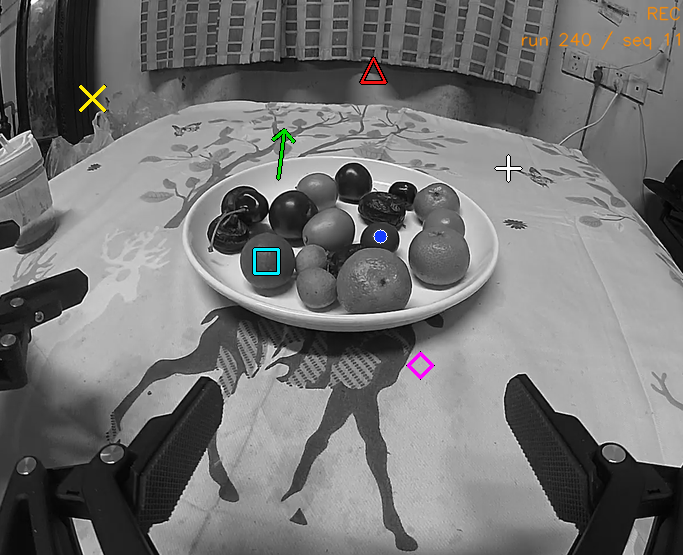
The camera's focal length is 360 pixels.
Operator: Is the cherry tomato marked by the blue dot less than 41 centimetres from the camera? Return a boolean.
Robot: true
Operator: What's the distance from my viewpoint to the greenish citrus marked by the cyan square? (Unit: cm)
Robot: ~22.8 centimetres
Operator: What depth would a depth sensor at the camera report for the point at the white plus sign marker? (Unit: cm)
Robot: ~49.1 centimetres
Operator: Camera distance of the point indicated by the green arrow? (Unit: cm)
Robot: ~55.8 centimetres
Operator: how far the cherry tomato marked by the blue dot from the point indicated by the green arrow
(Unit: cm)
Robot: ~38.7 centimetres
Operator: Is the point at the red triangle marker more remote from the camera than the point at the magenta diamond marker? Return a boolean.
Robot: true
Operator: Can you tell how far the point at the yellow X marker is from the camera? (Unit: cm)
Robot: ~121.4 centimetres
